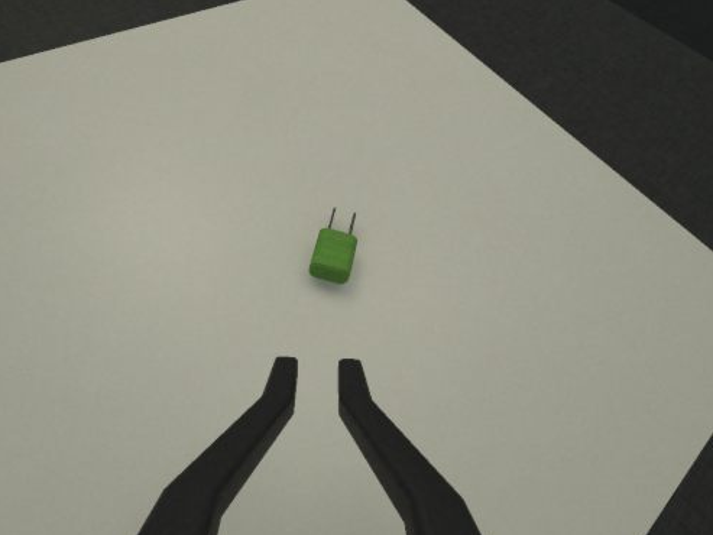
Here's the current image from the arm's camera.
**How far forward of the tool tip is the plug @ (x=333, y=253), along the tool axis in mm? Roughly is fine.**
97 mm.

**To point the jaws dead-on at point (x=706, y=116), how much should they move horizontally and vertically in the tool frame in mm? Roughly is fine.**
Right by 346 mm, up by 50 mm.

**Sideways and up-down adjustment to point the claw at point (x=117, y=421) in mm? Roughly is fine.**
Left by 92 mm, down by 58 mm.

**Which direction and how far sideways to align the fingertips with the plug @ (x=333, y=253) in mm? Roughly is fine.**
Right by 6 mm.

